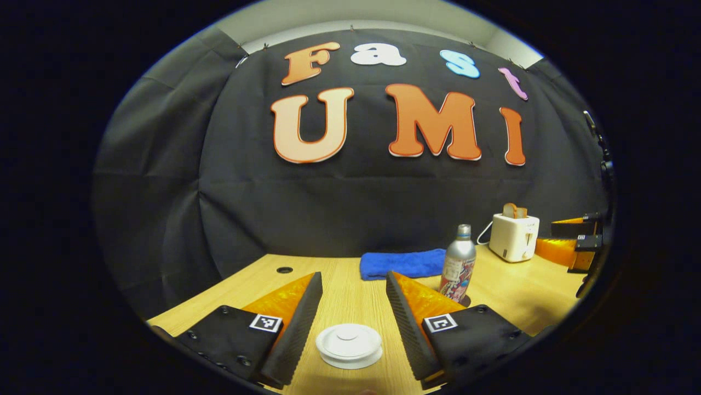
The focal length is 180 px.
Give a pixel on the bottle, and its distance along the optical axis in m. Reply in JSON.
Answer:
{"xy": [458, 263], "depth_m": 0.243}

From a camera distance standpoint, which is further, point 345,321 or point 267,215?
point 267,215

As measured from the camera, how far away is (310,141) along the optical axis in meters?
0.568

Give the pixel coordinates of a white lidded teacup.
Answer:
(349, 344)

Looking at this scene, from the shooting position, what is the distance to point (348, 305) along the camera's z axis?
32.7cm

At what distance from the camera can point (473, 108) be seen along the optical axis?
459 mm

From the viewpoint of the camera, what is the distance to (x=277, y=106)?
1.764 feet

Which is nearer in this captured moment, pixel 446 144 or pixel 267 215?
pixel 446 144

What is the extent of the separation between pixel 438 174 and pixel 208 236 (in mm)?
928

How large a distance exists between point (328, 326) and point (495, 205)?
70.5 centimetres

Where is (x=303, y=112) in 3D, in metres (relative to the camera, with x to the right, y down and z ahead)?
(-0.175, -0.369, 0.548)

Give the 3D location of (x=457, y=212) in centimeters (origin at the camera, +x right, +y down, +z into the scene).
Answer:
(38.1, 4.4, 54.7)

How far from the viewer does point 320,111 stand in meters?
0.548

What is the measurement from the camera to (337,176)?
0.581m

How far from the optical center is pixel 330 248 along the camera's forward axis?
62.9 cm

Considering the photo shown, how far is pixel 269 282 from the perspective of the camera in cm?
41.9

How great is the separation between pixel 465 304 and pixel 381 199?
1.441 feet

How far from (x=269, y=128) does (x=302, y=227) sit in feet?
1.447

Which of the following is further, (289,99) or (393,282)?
(289,99)
